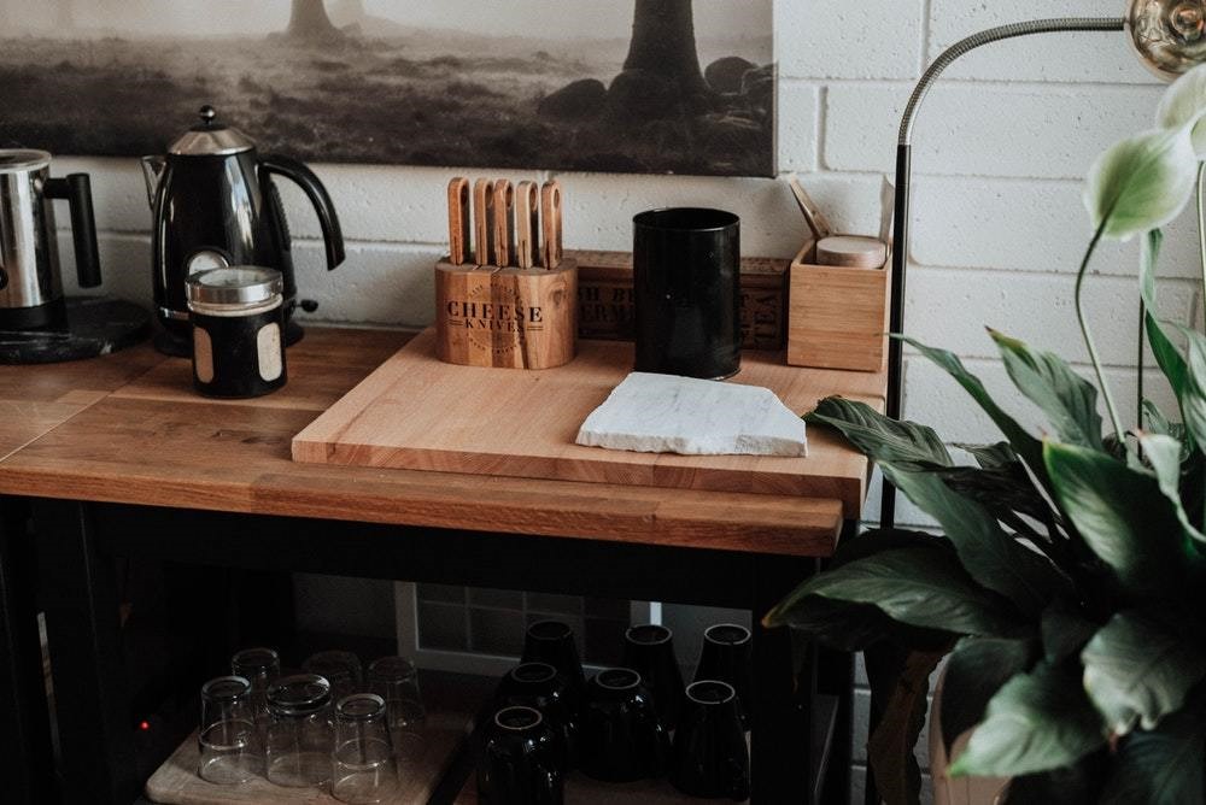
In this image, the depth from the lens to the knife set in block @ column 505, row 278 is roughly 2.36 m.
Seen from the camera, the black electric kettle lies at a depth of 2.43 m.
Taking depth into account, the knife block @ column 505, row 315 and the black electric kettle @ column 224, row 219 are 0.33 m apart.
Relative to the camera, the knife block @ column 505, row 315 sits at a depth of 2.37 m.
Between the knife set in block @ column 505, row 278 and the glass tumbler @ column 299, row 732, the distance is 0.52 m.
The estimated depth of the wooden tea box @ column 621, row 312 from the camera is 2.48 m.
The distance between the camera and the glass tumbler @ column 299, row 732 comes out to 2.35 m.
